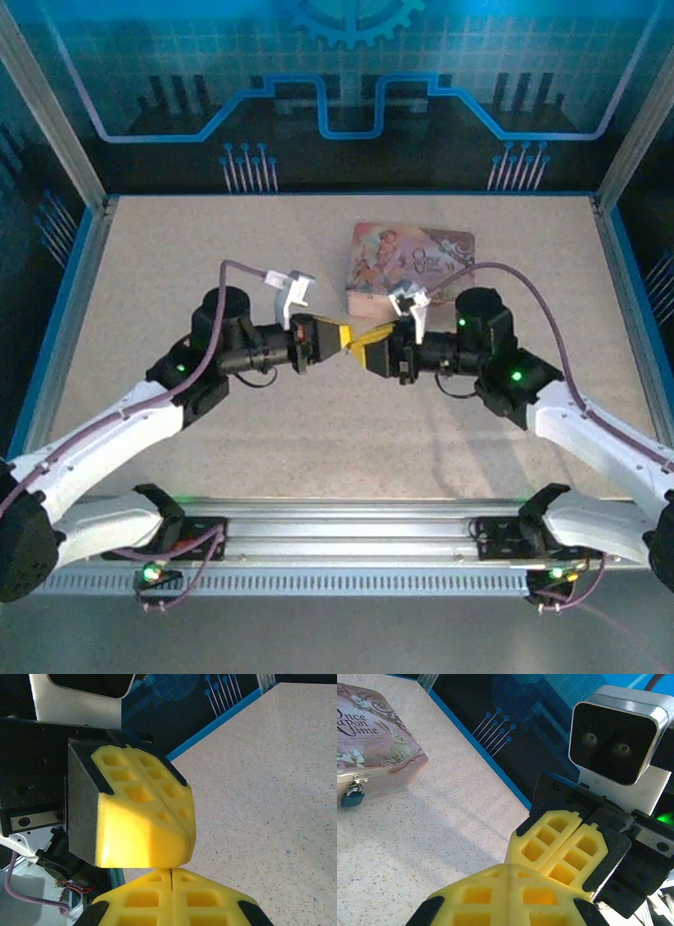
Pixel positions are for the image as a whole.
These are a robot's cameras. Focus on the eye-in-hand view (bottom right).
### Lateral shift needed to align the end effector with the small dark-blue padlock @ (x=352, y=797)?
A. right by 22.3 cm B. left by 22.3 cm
B

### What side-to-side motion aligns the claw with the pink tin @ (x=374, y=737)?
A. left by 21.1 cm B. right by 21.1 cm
A

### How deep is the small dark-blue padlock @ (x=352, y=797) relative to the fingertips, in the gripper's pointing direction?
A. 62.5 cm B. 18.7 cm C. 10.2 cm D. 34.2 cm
B

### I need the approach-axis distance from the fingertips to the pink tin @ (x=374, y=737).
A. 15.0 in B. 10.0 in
B

